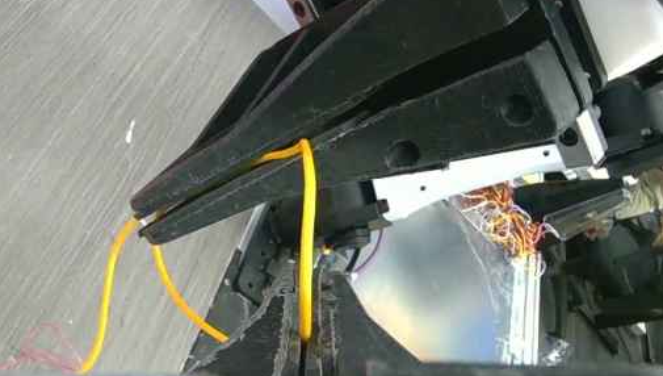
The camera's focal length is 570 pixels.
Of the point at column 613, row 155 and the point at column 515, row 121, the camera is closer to the point at column 515, row 121.
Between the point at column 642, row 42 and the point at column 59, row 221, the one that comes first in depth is the point at column 642, row 42.
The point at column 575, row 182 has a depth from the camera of 0.99 m.
